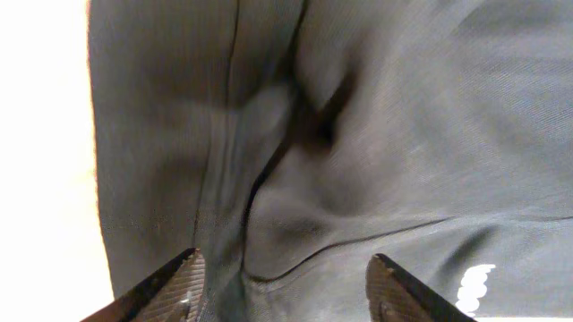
Q1. How far does the hand need to go straight ahead to be even with the dark fabric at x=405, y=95?
[1] 0.061m
[2] 0.031m
A1. [1] 0.061m

Q2. Operator check: the dark fabric left or right of TCP?
[1] left
[2] right
A2. [2] right

Q3. Do the fingers need to come up or go down in the wrist cam's view to aim at the dark fabric?
[1] up
[2] down
A3. [1] up

